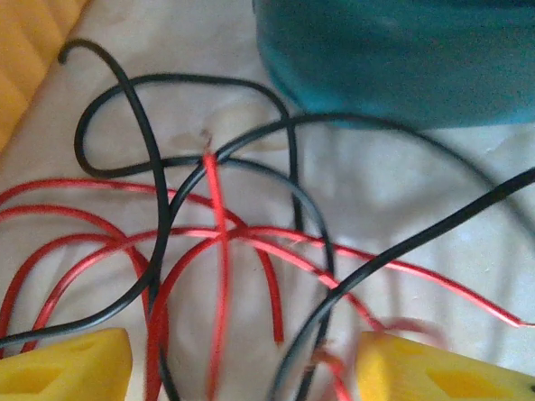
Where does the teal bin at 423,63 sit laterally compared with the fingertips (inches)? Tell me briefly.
1.8 inches to the right to line up with the teal bin at 423,63.
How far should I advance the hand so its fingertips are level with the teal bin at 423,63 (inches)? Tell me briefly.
The teal bin at 423,63 is 1.1 inches ahead.
